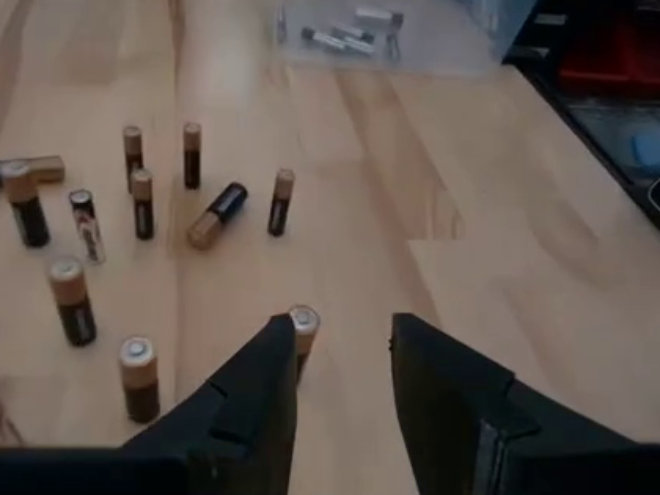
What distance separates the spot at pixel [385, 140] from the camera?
Around 0.393 meters.
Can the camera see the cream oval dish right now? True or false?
False.
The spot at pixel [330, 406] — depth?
Around 0.235 meters.
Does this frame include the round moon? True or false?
False.
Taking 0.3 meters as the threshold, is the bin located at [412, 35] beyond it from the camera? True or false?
True.
